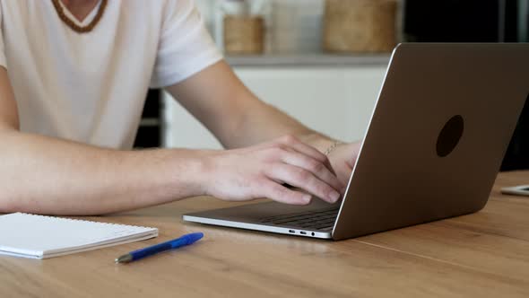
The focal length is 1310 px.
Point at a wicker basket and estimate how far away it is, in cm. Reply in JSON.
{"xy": [244, 34], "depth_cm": 467.6}
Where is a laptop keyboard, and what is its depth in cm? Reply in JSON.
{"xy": [307, 219], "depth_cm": 195.1}
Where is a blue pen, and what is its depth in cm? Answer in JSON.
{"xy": [160, 248], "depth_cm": 178.0}
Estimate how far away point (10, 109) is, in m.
2.236
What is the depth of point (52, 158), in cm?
206.4
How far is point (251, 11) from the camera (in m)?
4.905
